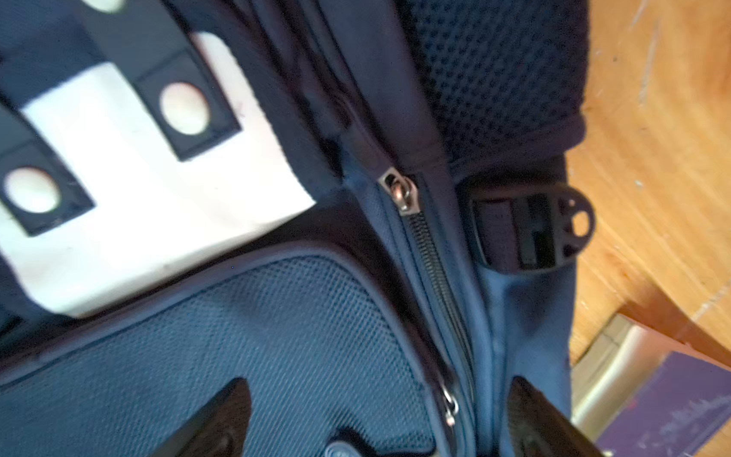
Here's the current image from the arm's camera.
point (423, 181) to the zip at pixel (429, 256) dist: 2.6 cm
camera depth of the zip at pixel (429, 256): 10.7 cm
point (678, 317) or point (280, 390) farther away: point (678, 317)
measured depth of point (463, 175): 9.9 cm
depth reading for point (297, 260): 10.2 cm
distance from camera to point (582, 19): 7.6 cm
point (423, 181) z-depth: 9.8 cm
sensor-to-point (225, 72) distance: 8.2 cm
